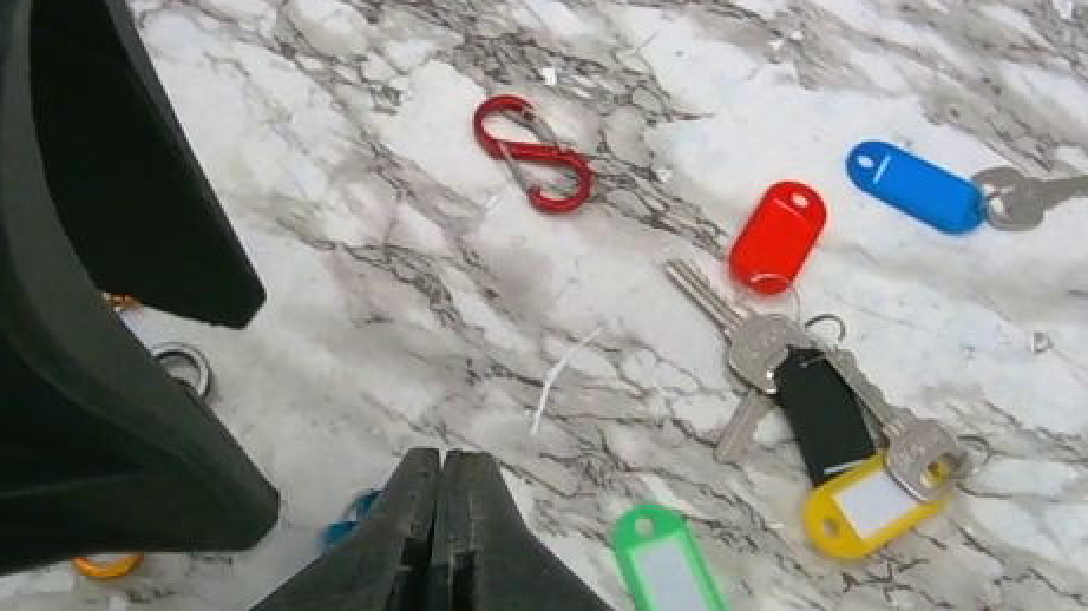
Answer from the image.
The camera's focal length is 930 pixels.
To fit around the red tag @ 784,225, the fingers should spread 0.8 inches.
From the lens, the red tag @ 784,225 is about 11.9 inches away.
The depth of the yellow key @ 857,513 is 10.3 inches.
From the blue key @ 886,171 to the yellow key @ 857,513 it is 4.9 inches.
